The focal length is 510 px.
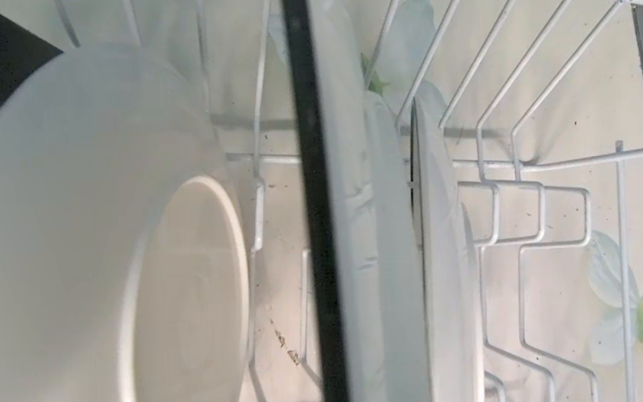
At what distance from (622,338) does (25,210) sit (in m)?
0.348

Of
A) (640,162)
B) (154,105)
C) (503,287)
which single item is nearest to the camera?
(154,105)

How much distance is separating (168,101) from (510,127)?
0.746 ft

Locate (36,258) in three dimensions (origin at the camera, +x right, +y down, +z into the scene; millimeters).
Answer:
(-62, 12, 126)

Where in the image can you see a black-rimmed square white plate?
(367,272)

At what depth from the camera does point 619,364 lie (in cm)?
32.3

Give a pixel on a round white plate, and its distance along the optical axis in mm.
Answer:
(66, 350), 130 mm

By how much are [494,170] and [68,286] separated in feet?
0.845

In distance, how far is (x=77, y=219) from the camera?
5.33 inches

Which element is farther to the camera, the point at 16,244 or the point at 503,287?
the point at 503,287

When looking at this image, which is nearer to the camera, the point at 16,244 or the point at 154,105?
the point at 16,244

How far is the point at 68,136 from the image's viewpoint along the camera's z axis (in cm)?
13.8

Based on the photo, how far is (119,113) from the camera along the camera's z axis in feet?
0.509

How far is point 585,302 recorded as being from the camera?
32.3cm

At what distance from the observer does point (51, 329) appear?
0.417 feet

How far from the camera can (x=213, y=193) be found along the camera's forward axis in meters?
0.203

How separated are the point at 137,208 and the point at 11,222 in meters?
0.034

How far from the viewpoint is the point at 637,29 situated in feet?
1.210

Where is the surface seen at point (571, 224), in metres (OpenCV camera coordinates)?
(0.171, 0.015, 0.327)
